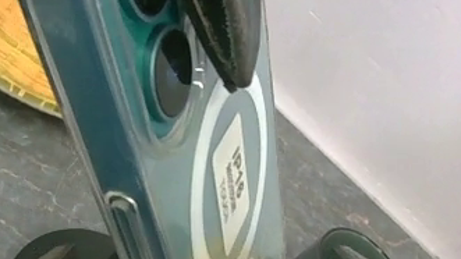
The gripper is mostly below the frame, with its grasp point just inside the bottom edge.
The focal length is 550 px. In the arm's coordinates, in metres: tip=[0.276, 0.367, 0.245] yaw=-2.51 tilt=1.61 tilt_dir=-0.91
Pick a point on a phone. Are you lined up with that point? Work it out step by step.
Phone: pixel (178, 152)
Spot straight below the gripper: (202, 258)
Error right in the image: about -0.029 m
Error up in the image: about -0.012 m (measured parallel to the ground, though from here the point appears above the landing spot)
Image right, in the arm's axes = (cos(yaw), sin(yaw)) = (cos(-2.51), sin(-2.51)) = (-0.807, -0.590)
Image up, in the arm's axes = (-sin(yaw), cos(yaw)) = (0.590, -0.807)
Move = error right * image right + error up * image up = -0.029 * (-0.807, -0.590) + (-0.012) * (0.590, -0.807) = (0.016, 0.027) m
Target = tip + move = (0.276, 0.367) + (0.016, 0.027) = (0.292, 0.394) m
Length of the move = sqrt(0.016^2 + 0.027^2) = 0.031 m
Lined up (within 0.02 m)? 0.031 >= 0.02, so no
